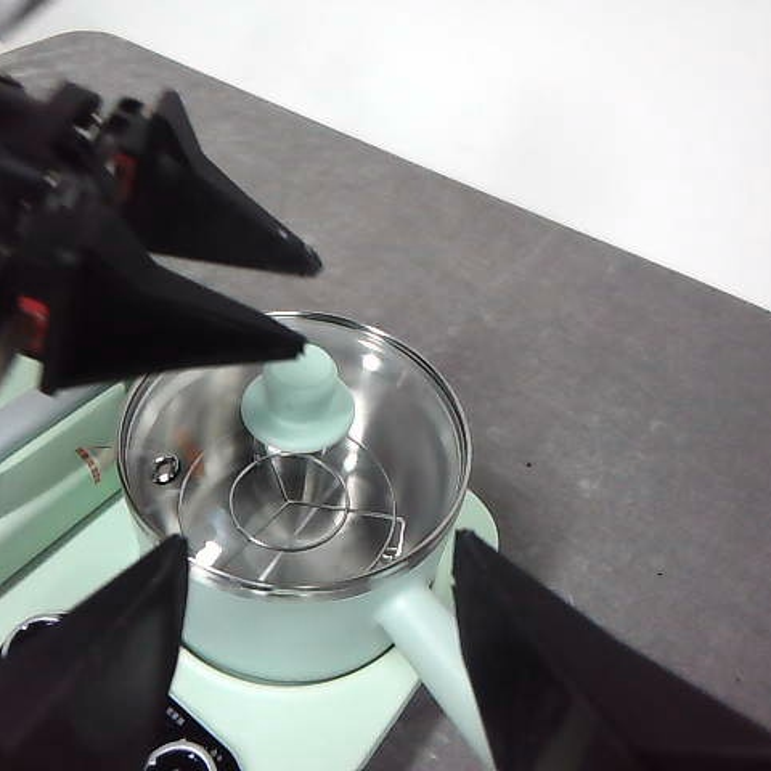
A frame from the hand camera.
* **the mint-green steel-rimmed steamer pot at (326,529) forward distance from tips along the approach axis:** 7 in
